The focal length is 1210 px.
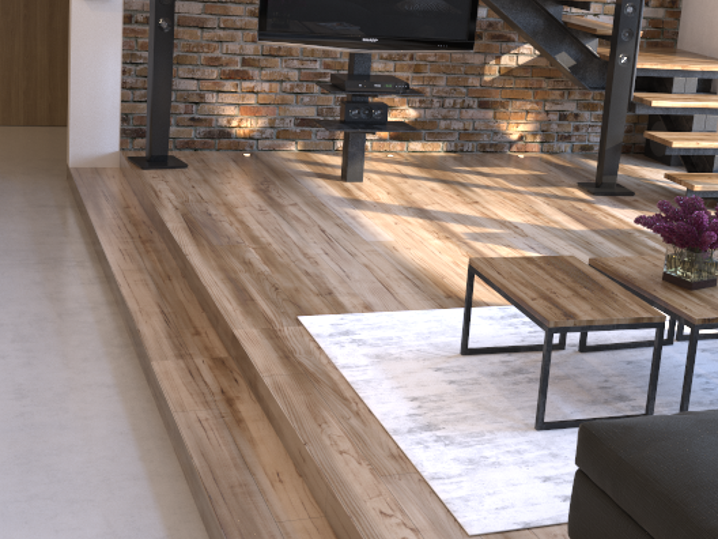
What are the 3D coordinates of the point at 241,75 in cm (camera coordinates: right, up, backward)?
(-69, 115, -717)

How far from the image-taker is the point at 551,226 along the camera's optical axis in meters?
6.05

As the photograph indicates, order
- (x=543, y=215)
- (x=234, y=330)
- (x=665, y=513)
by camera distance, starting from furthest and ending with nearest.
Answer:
(x=543, y=215), (x=234, y=330), (x=665, y=513)

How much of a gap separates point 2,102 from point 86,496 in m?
5.52

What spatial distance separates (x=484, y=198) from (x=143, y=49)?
213cm

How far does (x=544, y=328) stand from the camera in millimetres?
3557

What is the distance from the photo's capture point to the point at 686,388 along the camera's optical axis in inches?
146

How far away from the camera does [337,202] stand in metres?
6.25

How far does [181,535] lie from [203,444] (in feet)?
1.21

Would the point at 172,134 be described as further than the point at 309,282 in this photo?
Yes

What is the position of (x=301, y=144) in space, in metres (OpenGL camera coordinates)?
(-0.35, 0.76, -7.41)

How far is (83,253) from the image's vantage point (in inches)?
228

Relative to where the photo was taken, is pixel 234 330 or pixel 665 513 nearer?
pixel 665 513

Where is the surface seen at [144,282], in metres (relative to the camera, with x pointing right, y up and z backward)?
(-0.88, -0.05, -5.11)

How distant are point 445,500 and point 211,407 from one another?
1.04 meters

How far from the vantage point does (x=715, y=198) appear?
6894 mm

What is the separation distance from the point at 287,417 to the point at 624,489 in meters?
1.27

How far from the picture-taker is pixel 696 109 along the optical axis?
6943mm

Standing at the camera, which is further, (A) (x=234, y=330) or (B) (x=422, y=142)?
(B) (x=422, y=142)

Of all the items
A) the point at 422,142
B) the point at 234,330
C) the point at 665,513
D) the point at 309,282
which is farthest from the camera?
the point at 422,142

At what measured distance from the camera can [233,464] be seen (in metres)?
3.56

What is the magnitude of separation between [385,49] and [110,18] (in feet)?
5.27

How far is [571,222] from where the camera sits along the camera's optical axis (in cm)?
616
